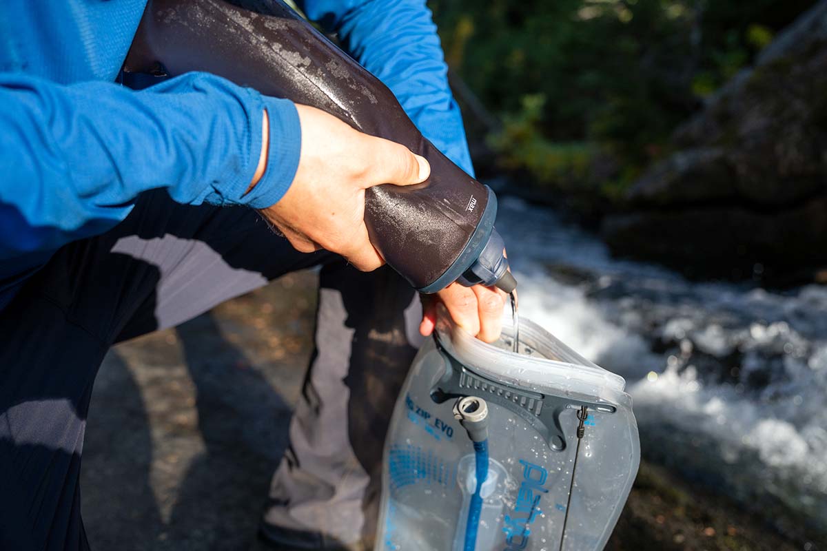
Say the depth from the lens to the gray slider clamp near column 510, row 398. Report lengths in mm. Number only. 751
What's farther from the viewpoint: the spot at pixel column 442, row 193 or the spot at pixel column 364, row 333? spot at pixel column 364, row 333
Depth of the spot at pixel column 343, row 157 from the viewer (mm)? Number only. 635
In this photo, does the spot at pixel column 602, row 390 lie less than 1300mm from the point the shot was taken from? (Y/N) Y
